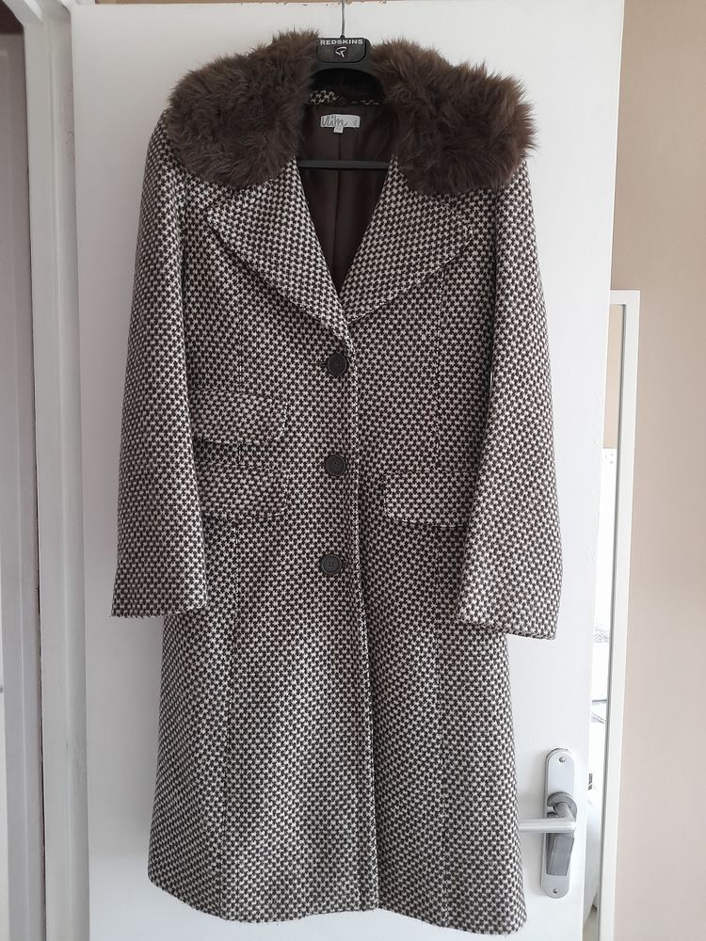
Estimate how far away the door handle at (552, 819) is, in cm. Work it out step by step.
Opposite edges: (564, 748), (546, 896)
Physical size ≈ 20.5 cm
Size in pixels = √((564 − 546)² + (896 − 748)²) = 149 px
Focal length ≈ 680 px
Depth = focal length × physical size ÷ size in pixels = 680 × 20.5 ÷ 149 = 93.6 cm
